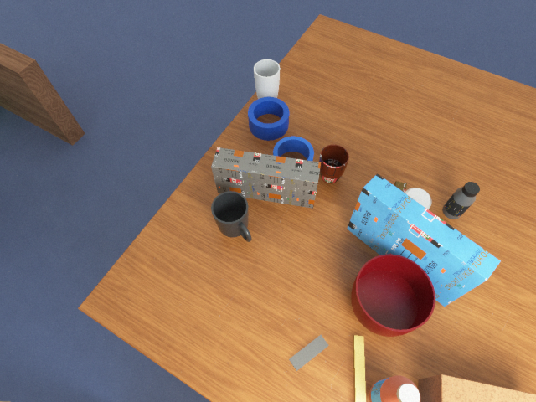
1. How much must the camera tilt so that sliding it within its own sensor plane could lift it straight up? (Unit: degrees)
About 61 degrees
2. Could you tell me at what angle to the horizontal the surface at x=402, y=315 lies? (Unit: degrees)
About 0 degrees
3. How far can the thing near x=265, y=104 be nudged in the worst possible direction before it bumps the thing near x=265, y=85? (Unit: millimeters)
About 12 mm
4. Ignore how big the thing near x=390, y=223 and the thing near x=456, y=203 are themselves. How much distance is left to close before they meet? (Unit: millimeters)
About 136 mm
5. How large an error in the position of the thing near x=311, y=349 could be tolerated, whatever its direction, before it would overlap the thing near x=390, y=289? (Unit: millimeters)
About 76 mm
